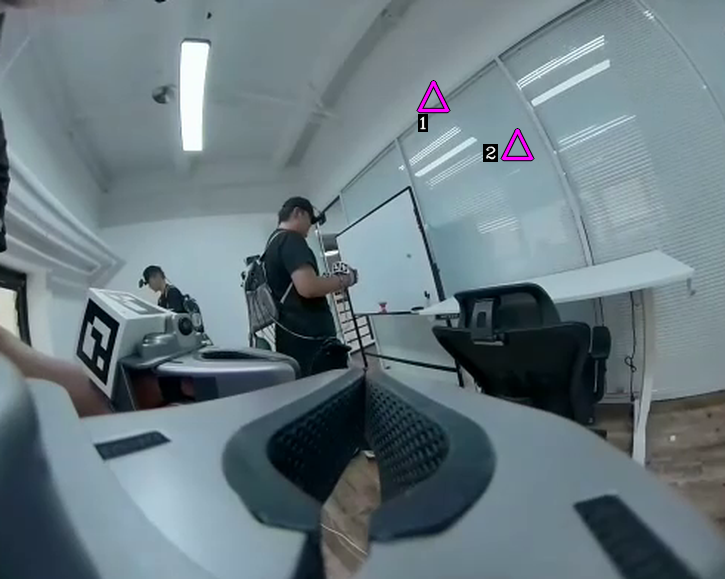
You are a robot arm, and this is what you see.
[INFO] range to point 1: 1.31 m
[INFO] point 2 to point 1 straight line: 0.79 m
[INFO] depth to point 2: 1.02 m
